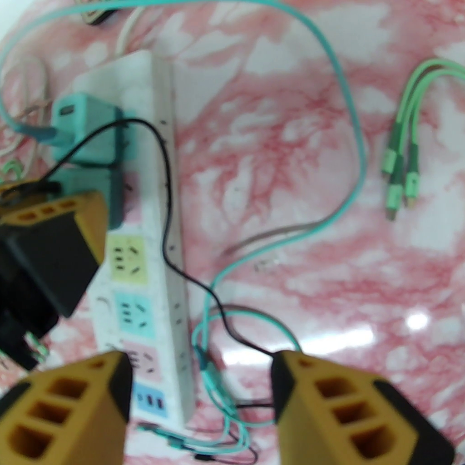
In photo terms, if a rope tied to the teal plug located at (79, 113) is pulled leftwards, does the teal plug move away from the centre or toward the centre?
away from the centre

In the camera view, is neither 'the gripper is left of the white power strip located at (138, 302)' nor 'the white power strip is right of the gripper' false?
no

